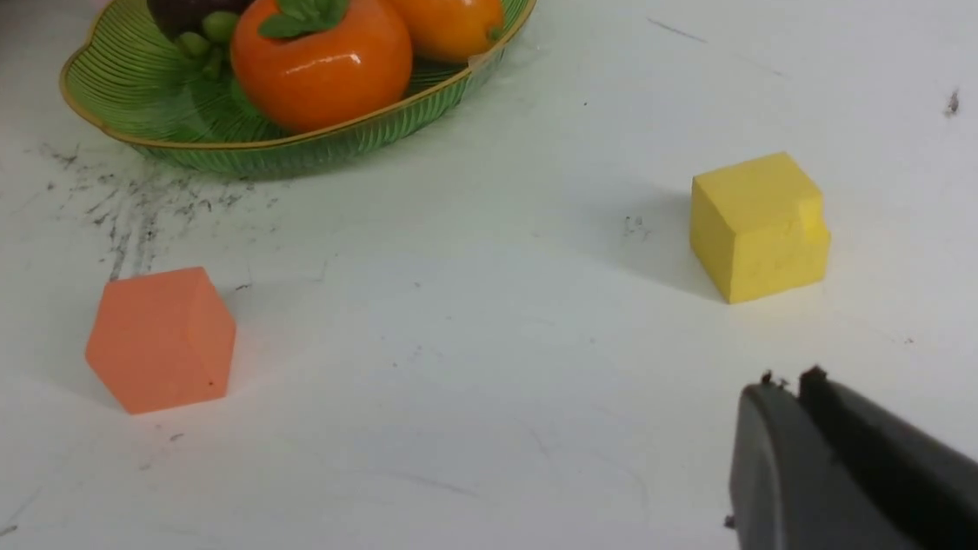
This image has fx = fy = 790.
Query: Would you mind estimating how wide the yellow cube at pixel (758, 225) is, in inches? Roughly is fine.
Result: Approx. 2 inches
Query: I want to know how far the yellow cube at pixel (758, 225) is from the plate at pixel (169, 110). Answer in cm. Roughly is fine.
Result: Approx. 31 centimetres
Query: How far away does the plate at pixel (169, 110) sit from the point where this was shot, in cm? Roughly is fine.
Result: Approx. 41 centimetres
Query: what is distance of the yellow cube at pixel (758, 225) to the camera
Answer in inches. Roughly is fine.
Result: Approx. 10 inches
